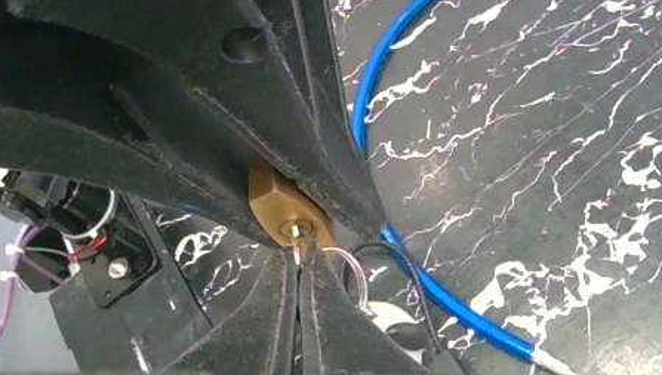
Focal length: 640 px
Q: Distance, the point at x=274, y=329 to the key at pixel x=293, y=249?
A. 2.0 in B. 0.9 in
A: A.
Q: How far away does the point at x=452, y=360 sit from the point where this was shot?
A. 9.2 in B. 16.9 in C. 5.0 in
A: B.
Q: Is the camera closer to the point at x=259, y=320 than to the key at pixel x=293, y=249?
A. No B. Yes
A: B.
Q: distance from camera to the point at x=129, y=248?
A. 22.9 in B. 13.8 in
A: A.
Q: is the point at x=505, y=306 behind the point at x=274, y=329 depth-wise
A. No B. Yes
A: B.
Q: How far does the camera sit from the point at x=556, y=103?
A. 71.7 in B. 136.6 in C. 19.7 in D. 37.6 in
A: C.
